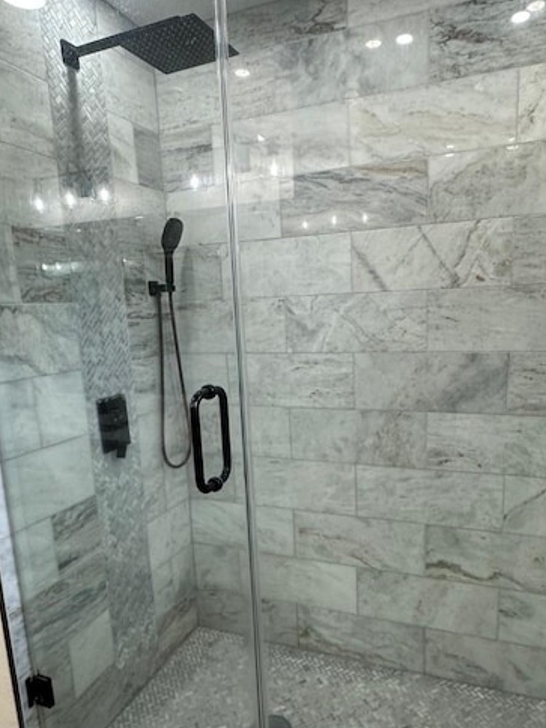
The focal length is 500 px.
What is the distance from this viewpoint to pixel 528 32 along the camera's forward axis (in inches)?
62.6

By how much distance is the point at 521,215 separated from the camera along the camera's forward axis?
1.63m

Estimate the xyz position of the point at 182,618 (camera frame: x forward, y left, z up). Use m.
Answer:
(1.94, 0.36, -1.03)

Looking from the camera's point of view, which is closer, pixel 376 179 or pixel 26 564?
pixel 26 564

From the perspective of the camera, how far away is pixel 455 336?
1754 millimetres

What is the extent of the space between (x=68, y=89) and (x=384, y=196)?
108cm

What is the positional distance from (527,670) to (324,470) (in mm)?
1065

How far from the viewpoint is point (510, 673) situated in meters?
1.77

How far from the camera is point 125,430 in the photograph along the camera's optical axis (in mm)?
1854

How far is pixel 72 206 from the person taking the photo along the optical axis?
1711mm

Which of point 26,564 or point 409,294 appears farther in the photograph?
point 409,294

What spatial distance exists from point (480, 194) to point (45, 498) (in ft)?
5.66

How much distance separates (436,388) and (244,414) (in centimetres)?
76

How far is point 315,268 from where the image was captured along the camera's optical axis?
1.92 meters

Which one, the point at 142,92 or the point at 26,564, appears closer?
the point at 26,564

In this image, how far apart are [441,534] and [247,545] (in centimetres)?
77

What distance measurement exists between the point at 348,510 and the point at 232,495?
56cm

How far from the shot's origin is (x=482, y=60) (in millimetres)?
1648

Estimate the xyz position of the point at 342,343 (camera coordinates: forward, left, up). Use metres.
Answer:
(1.91, -0.27, 0.07)

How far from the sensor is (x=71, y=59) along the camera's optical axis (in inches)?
66.6

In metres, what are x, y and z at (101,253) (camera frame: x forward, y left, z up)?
(1.78, 0.58, 0.37)
